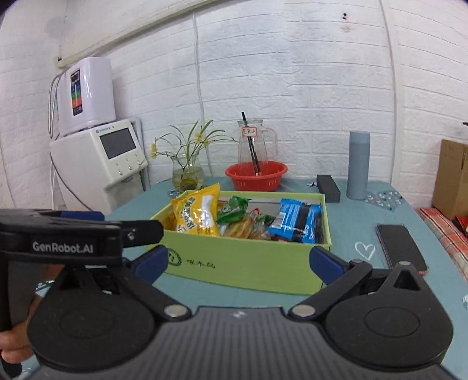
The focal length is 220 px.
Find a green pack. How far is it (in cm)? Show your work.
Location: (234, 207)
Edge pixels: (229, 223), (236, 196)
Span in pixels = √((236 - 229)² + (223 - 196)²) = 28 px
Physical span ≈ 4.5 cm
Distance from the camera = focal length · physical span / span in pixels = 220 · 4.5 / 28 = 35.4 cm
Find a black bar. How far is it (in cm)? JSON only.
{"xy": [328, 187], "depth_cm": 57.5}
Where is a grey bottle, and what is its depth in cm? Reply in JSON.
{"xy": [358, 164], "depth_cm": 53.1}
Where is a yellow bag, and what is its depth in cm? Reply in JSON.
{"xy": [199, 213], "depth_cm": 33.2}
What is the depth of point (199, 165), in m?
0.715
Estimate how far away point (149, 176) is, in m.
0.900
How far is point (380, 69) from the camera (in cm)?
54.2
